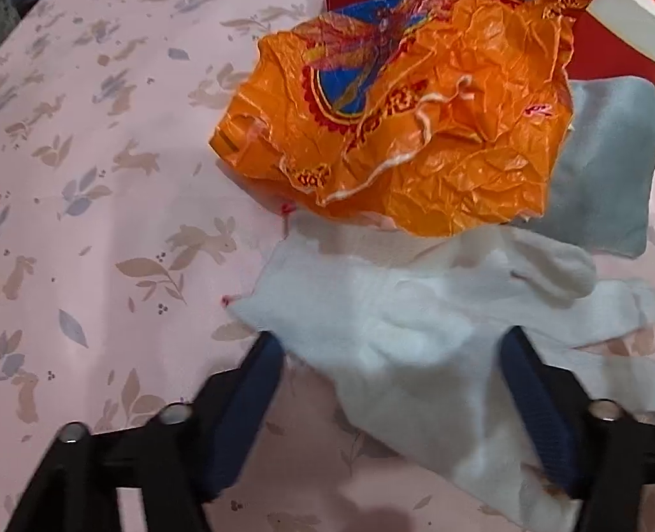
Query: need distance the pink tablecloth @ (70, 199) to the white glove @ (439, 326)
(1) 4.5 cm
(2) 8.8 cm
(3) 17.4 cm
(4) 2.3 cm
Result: (3)
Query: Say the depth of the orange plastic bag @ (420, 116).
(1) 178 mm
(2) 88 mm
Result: (2)
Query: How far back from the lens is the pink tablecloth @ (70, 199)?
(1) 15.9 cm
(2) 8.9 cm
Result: (1)
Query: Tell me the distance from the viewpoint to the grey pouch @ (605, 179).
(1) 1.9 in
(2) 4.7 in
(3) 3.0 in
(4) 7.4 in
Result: (2)
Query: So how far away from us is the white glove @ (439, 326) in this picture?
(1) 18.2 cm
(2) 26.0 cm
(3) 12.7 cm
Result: (3)
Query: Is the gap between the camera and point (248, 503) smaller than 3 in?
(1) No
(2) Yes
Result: (1)
